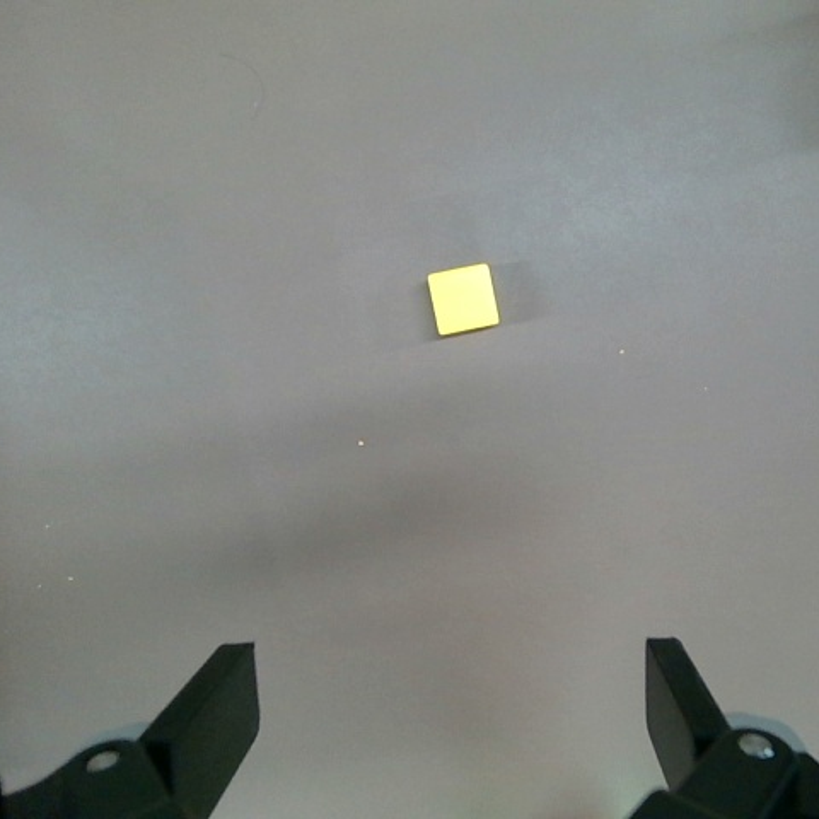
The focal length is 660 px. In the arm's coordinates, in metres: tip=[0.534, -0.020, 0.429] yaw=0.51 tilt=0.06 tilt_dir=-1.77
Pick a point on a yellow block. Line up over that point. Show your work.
Yellow block: at (463, 294)
Where the gripper would land: (498, 399)
Error right in the picture ≈ -0.026 m
Error up in the picture ≈ 0.093 m
Picture right, in the arm's axes = (cos(yaw), sin(yaw)) = (cos(0.51), sin(0.51)) = (0.873, 0.488)
Picture up, in the arm's axes = (-sin(yaw), cos(yaw)) = (-0.488, 0.873)
Move = error right × picture right + error up × picture up = -0.026 × (0.873, 0.488) + 0.093 × (-0.488, 0.873) = (-0.068, 0.069) m
New position = tip + move = (0.534, -0.020) + (-0.068, 0.069) = (0.466, 0.049) m
Length of the move = √((-0.068)² + 0.069²) = 0.097 m
Lined up before moving (within 0.02 m)? 0.097 ≥ 0.02, so no
